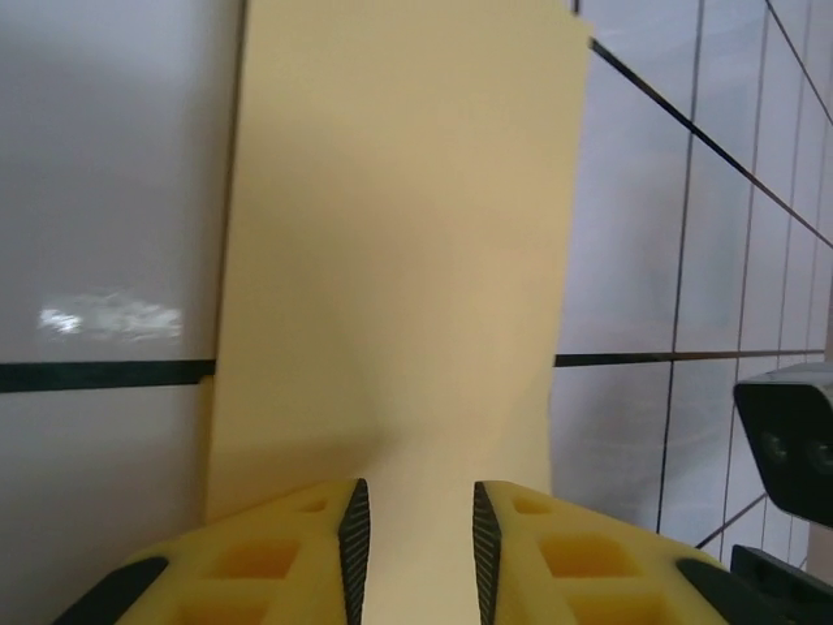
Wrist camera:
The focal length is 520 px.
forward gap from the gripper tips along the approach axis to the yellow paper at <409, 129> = 5 centimeters
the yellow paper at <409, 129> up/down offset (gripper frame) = 6 centimeters up
